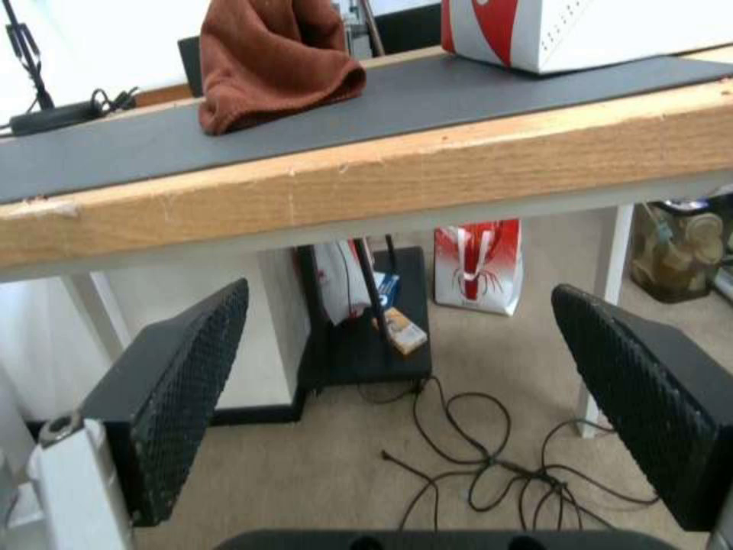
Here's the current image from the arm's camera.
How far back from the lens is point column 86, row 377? ~1.22 metres
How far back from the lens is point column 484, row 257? ~1.36 metres
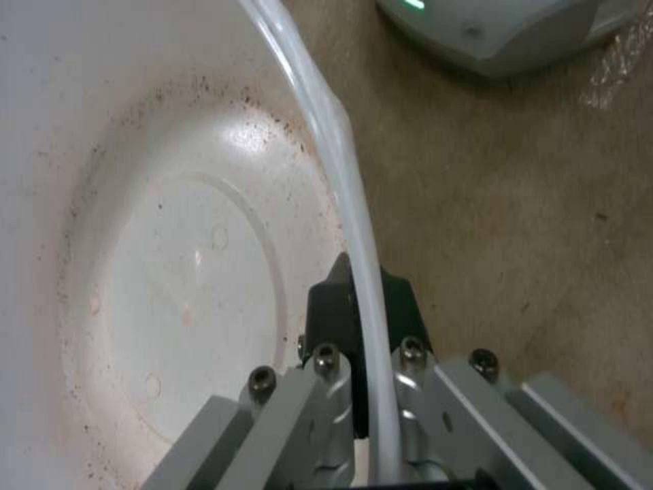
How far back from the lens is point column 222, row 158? ~0.17 metres
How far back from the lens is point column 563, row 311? ~0.61 metres
